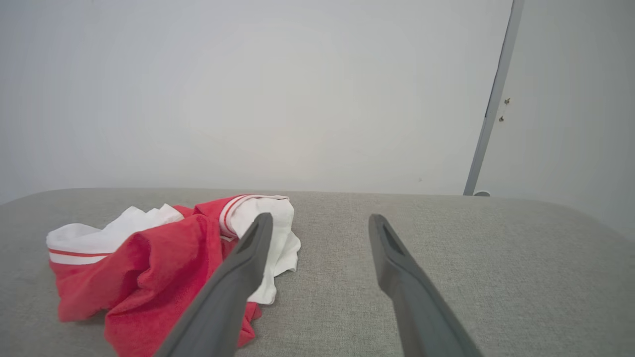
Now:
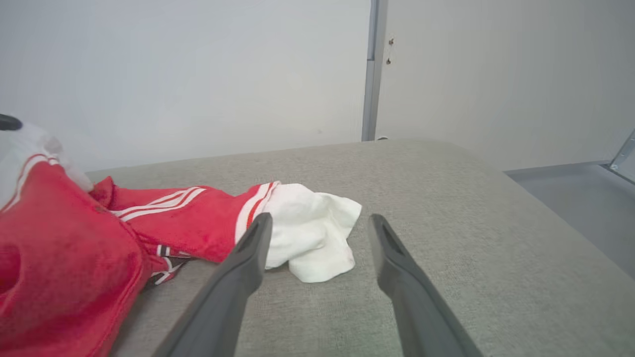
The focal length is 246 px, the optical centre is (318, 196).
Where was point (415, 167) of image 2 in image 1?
[550, 233]
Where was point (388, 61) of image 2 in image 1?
[500, 119]
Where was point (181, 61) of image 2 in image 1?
[310, 109]
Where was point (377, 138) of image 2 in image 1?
[476, 192]
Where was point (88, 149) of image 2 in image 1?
[218, 172]
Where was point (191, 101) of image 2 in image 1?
[310, 143]
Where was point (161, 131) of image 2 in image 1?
[279, 164]
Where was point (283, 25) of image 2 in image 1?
[406, 84]
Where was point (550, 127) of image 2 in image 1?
out of view
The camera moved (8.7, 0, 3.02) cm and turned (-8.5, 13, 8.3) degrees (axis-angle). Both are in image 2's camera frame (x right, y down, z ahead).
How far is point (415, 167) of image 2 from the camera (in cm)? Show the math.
Match in image 1: (550, 233)
Lens distortion: too large to triangulate
Depth by eye ~ 32.7 cm
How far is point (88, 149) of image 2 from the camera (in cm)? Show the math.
Match in image 1: (218, 172)
Lens distortion: too large to triangulate
Depth by eye ~ 48.9 cm
